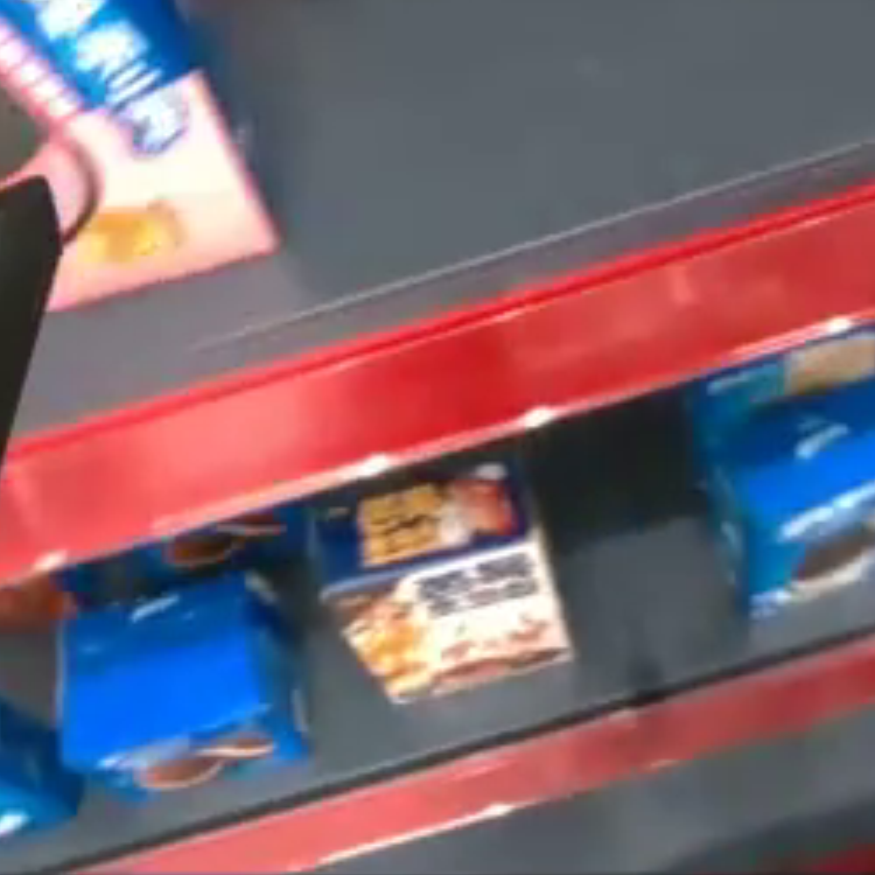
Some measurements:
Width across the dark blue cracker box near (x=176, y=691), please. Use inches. roughly 4.9 inches
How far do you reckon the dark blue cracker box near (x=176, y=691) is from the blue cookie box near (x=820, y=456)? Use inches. roughly 13.6 inches
